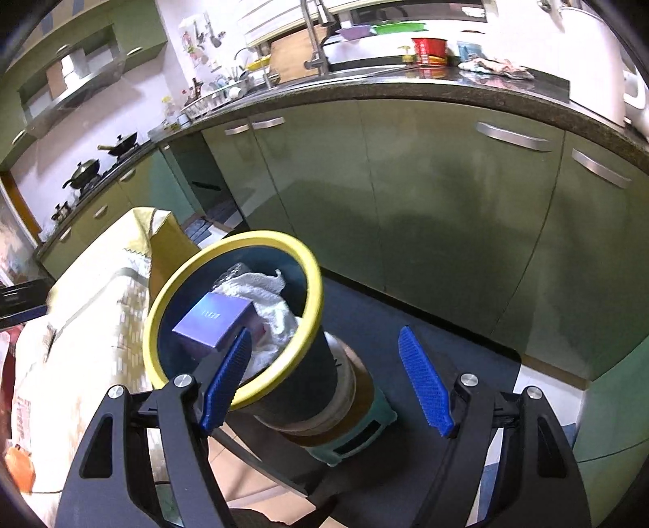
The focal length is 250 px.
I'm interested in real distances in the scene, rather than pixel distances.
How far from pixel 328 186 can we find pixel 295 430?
607 millimetres

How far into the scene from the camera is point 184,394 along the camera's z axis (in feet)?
0.215

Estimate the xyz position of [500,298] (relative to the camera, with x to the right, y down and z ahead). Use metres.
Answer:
(0.470, 0.079, 0.532)

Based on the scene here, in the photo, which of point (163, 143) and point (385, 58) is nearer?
point (385, 58)

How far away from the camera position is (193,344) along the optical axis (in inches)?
9.72

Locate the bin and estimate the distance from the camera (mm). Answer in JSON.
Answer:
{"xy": [314, 291], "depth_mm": 233}

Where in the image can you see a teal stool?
(365, 435)

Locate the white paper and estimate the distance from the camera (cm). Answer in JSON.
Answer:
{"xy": [268, 297], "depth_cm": 31.4}

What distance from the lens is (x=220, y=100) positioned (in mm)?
1144

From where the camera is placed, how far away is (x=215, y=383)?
0.076 m

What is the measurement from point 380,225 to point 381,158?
207 mm

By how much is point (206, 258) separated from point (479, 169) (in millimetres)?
485

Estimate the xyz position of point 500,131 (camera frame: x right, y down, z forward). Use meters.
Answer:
(0.289, -0.220, 0.282)

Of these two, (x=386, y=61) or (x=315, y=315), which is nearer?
(x=315, y=315)

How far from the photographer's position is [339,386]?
41.0 centimetres

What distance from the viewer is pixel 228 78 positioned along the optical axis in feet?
3.973

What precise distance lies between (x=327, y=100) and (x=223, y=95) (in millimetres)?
1106

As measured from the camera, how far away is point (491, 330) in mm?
632

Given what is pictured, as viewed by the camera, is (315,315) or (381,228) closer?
(315,315)

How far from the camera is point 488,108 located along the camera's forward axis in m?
0.275
